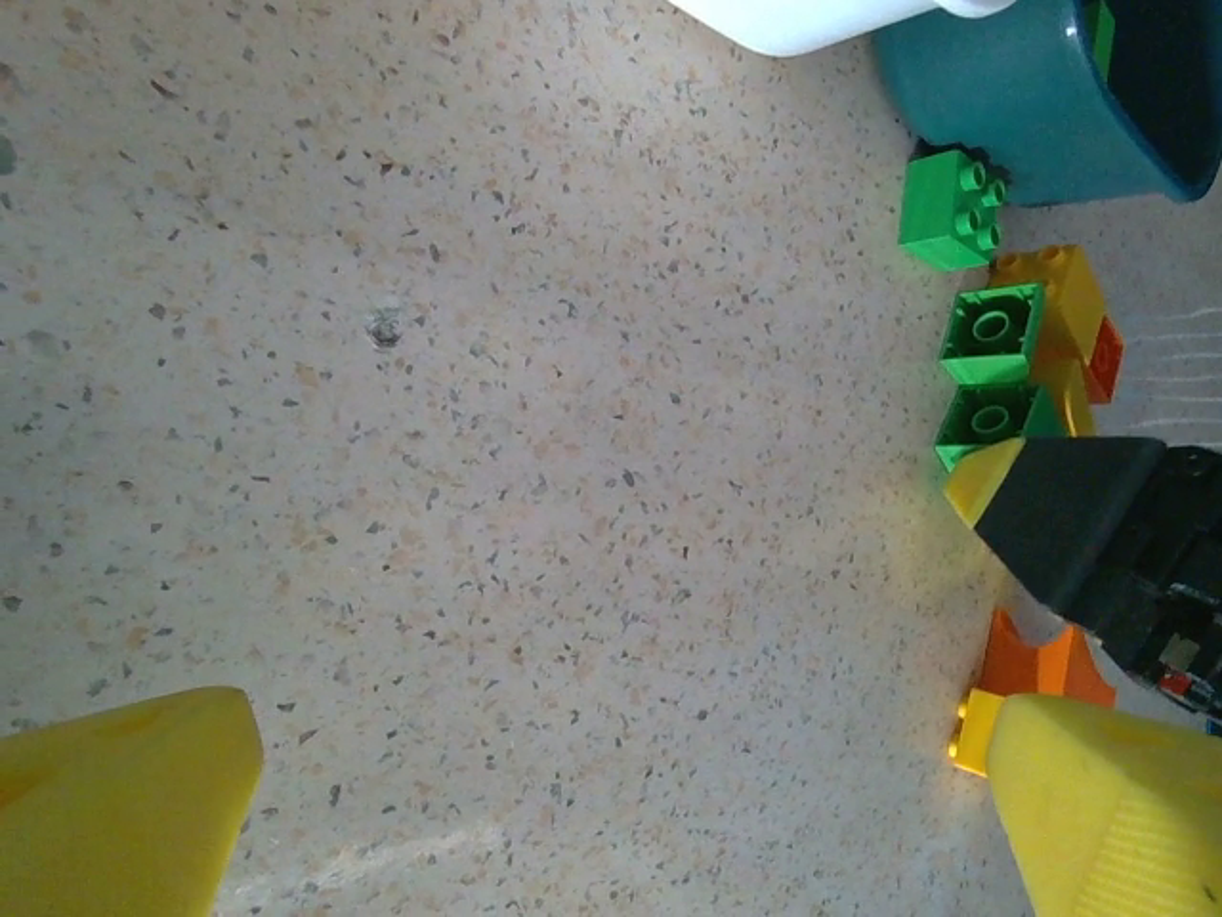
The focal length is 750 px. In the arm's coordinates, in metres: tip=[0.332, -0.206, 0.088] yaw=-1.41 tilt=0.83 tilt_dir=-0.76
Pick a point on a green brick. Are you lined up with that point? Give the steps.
Green brick: pixel (951, 195)
Where the gripper would land if it went straight down: (378, 621)
Offset right in the image ≈ 0.192 m
Offset up in the image ≈ 0.124 m
Image right, in the arm's axes = (cos(yaw), sin(yaw)) = (cos(-1.41), sin(-1.41)) = (0.160, -0.987)
Image up, in the arm's axes = (-sin(yaw), cos(yaw)) = (0.987, 0.160)
Move = offset right × image right + offset up × image up = 0.192 × (0.160, -0.987) + 0.124 × (0.987, 0.160) = (0.153, -0.170) m
New position = tip + move = (0.332, -0.206) + (0.153, -0.170) = (0.485, -0.376) m
Distance to move = √(0.153² + (-0.170)²) = 0.229 m
Lined up (within 0.02 m)? 0.229 ≥ 0.02, so no
